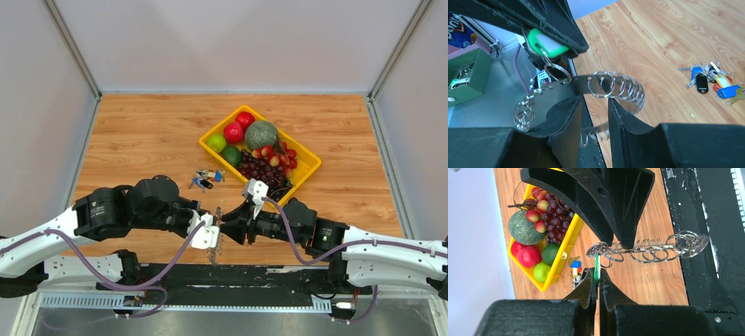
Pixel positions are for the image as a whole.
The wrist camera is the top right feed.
### Check the distance from my fingertips to the tag at pixel <544, 42>. I need it in meters. Roughly is fine. Tell me briefly.
The tag at pixel <544, 42> sits 0.07 metres from the gripper's fingertips.

